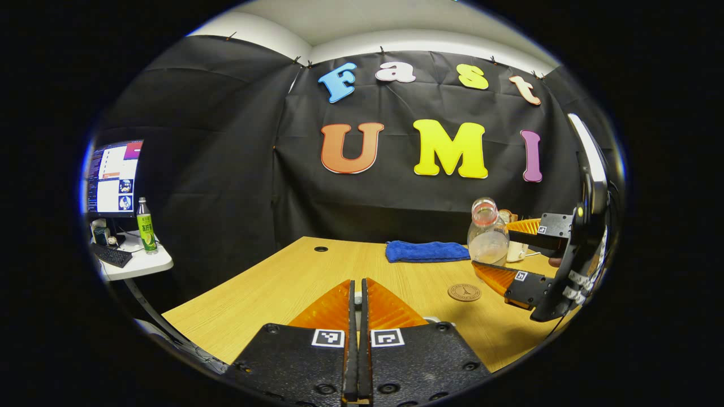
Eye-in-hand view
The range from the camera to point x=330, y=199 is 82 cm.
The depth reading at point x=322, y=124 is 86 cm.
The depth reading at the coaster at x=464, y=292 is 33 cm.
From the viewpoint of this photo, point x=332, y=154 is 84 cm away.
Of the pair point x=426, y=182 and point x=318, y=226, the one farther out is point x=318, y=226.
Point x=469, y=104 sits 64 cm from the camera.
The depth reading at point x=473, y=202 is 67 cm.
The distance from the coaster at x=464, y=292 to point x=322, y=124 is 101 cm.
